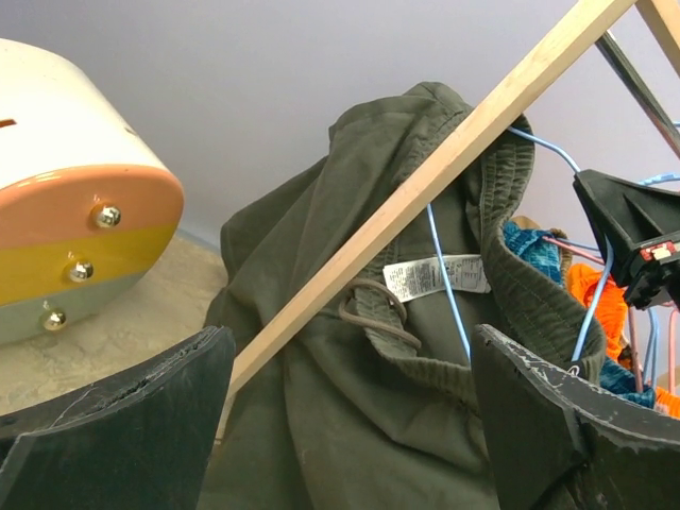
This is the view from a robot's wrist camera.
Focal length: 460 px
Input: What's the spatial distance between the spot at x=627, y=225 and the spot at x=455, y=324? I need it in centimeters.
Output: 14.4
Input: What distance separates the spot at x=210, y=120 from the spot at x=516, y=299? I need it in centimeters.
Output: 52.9
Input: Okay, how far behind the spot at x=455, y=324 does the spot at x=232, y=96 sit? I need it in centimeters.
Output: 30.3
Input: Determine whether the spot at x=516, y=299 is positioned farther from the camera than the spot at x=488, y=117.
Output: Yes
